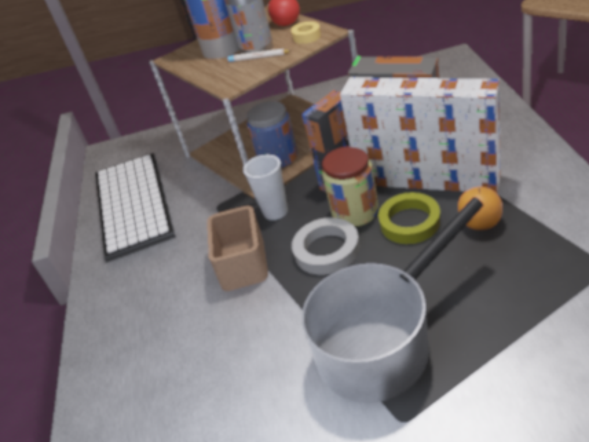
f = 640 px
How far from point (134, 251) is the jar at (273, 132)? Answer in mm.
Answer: Looks like 340 mm.
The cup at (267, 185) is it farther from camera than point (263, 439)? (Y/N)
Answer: Y
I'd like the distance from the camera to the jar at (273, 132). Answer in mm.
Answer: The jar at (273, 132) sits about 1253 mm away.
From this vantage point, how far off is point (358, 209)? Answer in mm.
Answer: 1112 mm from the camera.
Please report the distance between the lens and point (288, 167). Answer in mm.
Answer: 1312 mm or so.
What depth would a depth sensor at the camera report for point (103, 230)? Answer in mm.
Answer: Close to 1275 mm.
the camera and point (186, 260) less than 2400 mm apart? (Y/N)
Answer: Y
